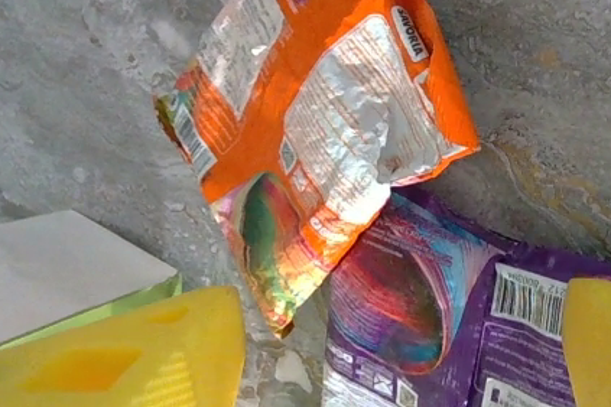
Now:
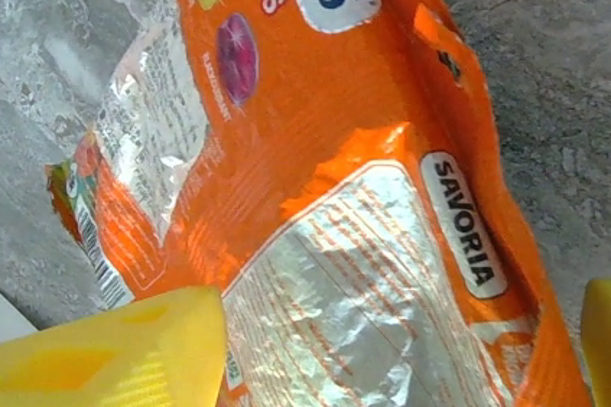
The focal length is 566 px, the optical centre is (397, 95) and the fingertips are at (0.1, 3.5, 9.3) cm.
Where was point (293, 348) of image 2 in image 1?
[329, 114]
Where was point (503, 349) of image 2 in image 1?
[427, 85]
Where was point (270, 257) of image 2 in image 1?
[319, 69]
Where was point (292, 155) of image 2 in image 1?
[330, 19]
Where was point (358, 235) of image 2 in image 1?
[362, 56]
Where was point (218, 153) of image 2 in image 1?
[289, 31]
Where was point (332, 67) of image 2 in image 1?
out of view
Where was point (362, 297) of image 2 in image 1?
[363, 86]
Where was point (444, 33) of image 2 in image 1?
out of view
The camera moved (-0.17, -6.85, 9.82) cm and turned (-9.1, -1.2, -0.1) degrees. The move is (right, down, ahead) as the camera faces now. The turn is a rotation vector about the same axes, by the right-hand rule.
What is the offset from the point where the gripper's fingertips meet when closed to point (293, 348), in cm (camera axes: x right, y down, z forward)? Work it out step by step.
In image 1: (329, 114)
Lens distortion: small
Without the rotation = (329, 114) rotated by (9.1, 1.2, 0.1) degrees = (341, 24)
Shift in y = 24 - 348 = -324 px
Pixels from centre = 24 - 95 = -71 px
Depth = (focal length × move down - pixels from centre × move ahead) / shift = (566 × (-6.85) - (-71) × 9.82) / (-324) = (-3877.1 - (-697.22)) / (-324) = -3179.88 / (-324) = 9.8 cm
Right of the camera = (x - centre x) × depth / focal length = (293 - 397) × 9.8 / 566 = -1.8 cm
Down from the camera = (y - centre y) × depth / focal length = (348 - 95) × 9.8 / 566 = 4.4 cm
Offset = (right, down, depth) - fingertips = (-1.8, 4.4, 9.8) - (0.1, 3.5, 9.3) = (-1.9, 0.9, 0.5) cm
Between the fingers? yes
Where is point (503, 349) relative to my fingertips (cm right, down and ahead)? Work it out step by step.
In image 1: (427, 85)
Lens distortion: small
Without the rotation = (427, 85) rotated by (9.1, 1.2, 0.1) degrees = (440, -6)
Shift in y = -6 - 349 = -355 px
Pixels from centre = -6 - 95 = -101 px
Depth = (focal length × move down - pixels from centre × move ahead) / shift = (566 × (-6.85) - (-101) × 9.82) / (-355) = (-3877.1 - (-991.82)) / (-355) = -2885.28 / (-355) = 8.1 cm
Right of the camera = (x - centre x) × depth / focal length = (503 - 397) × 8.1 / 566 = 1.5 cm
Down from the camera = (y - centre y) × depth / focal length = (349 - 95) × 8.1 / 566 = 3.6 cm
Offset = (right, down, depth) - fingertips = (1.5, 3.6, 8.1) - (0.1, 3.5, 9.3) = (1.4, 0.1, -1.2) cm
Between the fingers? yes
